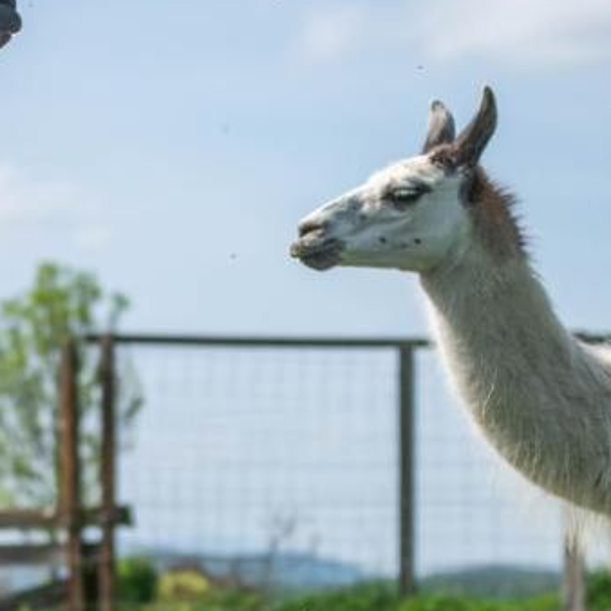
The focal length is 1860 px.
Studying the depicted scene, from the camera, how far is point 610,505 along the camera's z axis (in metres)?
5.70

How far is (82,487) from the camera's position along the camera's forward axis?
43.4 feet

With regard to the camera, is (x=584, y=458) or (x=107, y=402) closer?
(x=584, y=458)

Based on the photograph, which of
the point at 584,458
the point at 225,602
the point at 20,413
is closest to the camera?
the point at 584,458

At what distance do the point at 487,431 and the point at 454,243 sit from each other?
0.59 metres

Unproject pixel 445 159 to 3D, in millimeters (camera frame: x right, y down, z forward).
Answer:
(436, -453, 5831)

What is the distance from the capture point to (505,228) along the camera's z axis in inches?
229

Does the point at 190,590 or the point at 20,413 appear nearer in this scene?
the point at 190,590

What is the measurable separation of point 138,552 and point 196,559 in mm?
446

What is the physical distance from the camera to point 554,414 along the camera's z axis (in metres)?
5.69

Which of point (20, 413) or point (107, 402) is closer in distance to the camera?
point (107, 402)

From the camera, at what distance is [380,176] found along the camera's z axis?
231 inches

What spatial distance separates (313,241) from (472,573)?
27.5 ft

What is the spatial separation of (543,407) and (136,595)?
29.4 feet

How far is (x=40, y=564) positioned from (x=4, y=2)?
332 inches

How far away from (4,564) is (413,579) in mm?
2874

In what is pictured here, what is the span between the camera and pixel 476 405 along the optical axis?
5.74 metres

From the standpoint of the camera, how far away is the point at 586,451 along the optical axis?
569 centimetres

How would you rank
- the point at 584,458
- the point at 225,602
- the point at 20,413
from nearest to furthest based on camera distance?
the point at 584,458
the point at 225,602
the point at 20,413

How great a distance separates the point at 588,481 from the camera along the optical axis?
18.8ft

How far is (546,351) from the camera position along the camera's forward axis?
18.9ft

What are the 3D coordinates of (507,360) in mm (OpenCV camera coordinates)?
(613, 168, 5689)

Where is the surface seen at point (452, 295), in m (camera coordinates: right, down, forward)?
(0.45, -0.03, 5.73)
